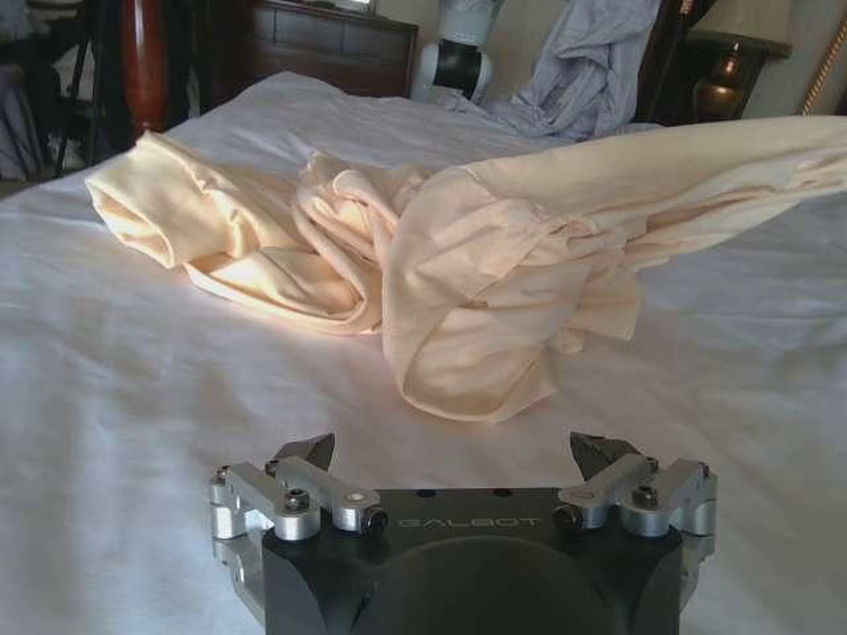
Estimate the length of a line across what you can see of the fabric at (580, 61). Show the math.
Actual size ≈ 31.4 cm
Opposite edges: (548, 36), (635, 105)
Size in pixels = sqrt((635 - 548)^2 + (105 - 36)^2) = 111 px
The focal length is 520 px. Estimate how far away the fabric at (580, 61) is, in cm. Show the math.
Distance from the camera = focal length * actual size / size in pixels = 520 * 31.4 / 111 = 147.1 cm
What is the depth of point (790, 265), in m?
0.639
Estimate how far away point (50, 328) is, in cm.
26.1
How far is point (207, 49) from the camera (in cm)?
279.3
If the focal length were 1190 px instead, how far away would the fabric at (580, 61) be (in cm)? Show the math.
Distance from the camera = focal length * actual size / size in pixels = 1190 * 31.4 / 111 = 336.6 cm
